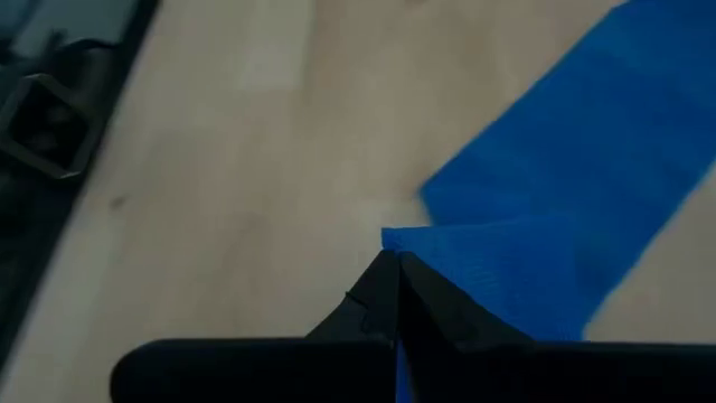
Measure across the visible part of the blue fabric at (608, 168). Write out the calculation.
True size ≈ 10.0 cm
Opposite edges: (519, 100), (670, 216)
Size in pixels = √((670 - 519)² + (216 - 100)²) = 190 px
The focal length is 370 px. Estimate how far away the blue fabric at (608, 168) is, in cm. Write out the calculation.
Distance = focal length · true size / size in pixels = 370 · 10.0 / 190 = 19.5 cm
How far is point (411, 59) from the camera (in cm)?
24.0
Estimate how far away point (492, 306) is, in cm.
17.0
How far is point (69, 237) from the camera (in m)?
0.201
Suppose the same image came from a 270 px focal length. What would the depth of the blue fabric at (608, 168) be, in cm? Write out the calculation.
Distance = focal length · true size / size in pixels = 270 · 10.0 / 190 = 14.2 cm
